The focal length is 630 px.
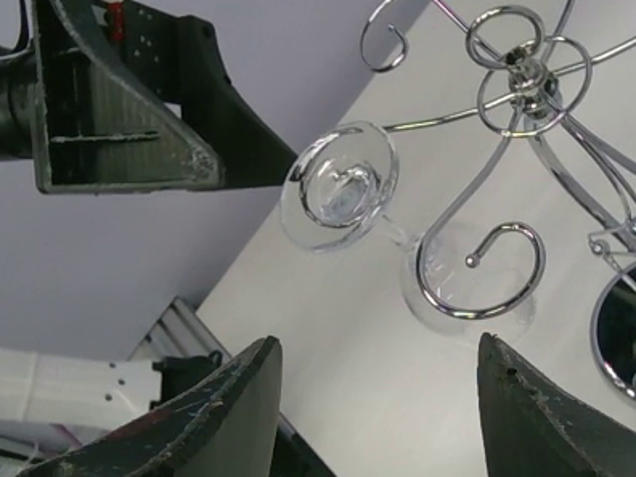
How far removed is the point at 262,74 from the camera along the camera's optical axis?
3.021 ft

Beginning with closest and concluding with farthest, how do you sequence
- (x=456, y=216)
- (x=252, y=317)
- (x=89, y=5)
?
1. (x=89, y=5)
2. (x=456, y=216)
3. (x=252, y=317)

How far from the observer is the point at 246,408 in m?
0.109

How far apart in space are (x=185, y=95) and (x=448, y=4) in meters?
0.674

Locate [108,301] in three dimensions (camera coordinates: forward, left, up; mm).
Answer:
(926, 293, -89)

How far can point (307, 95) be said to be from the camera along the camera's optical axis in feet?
3.178

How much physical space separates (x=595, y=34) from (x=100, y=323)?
76.1cm

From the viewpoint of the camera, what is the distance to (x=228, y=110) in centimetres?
35.4

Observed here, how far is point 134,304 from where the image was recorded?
0.947 m

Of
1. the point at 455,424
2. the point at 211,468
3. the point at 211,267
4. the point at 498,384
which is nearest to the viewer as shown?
the point at 211,468

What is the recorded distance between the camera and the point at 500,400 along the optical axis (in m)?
0.114

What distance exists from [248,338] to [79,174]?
56.3 centimetres

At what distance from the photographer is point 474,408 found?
0.574m

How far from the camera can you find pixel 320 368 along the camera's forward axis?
726 millimetres

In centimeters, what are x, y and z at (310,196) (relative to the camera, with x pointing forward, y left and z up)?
(31.8, 0.3, 2.1)

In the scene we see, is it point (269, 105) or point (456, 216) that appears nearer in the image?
point (456, 216)

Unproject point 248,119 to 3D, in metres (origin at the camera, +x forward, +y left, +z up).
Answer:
(0.349, 0.037, 0.064)

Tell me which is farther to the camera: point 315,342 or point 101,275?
point 101,275

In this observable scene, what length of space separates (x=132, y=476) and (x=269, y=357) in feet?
0.201

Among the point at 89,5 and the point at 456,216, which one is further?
the point at 456,216

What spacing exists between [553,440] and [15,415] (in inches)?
23.44

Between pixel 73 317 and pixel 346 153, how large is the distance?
70.6cm

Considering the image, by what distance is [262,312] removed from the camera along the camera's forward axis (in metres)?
0.843
